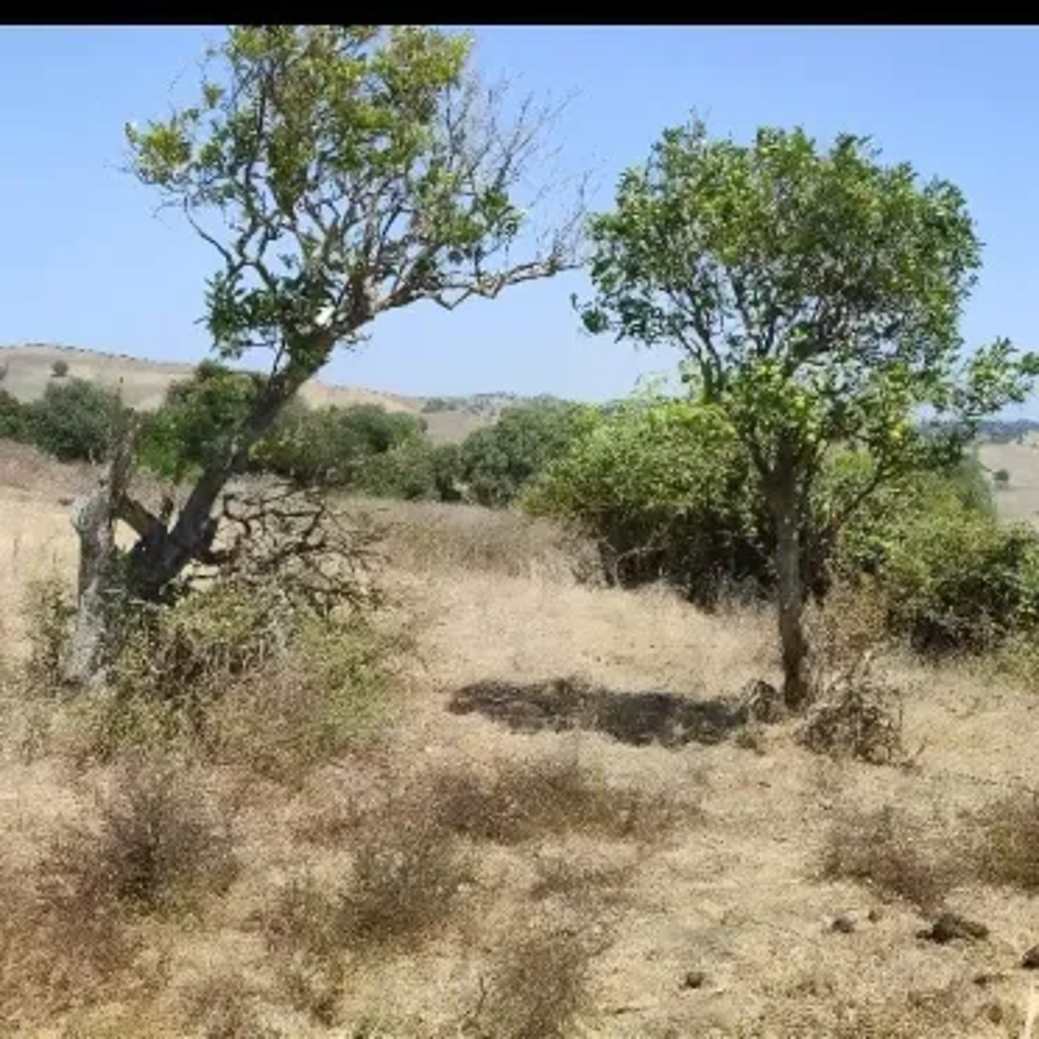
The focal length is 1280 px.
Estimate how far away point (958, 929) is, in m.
5.934
